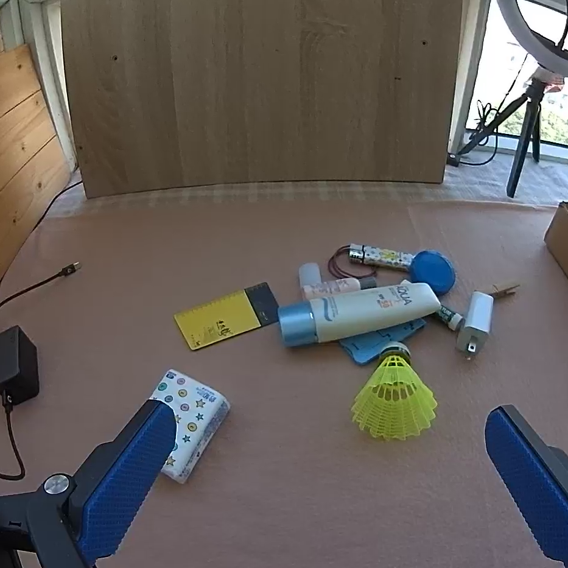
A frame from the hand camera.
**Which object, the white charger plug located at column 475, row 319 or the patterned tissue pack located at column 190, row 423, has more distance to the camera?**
The white charger plug

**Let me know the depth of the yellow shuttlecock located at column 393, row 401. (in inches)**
Around 10 inches

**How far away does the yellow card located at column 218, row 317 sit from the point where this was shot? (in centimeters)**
Around 34 centimeters

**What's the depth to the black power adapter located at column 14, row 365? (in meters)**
Around 0.25 meters

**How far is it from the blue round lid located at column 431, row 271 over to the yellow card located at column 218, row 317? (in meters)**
Around 0.21 meters

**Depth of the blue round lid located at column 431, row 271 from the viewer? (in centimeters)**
Around 37 centimeters

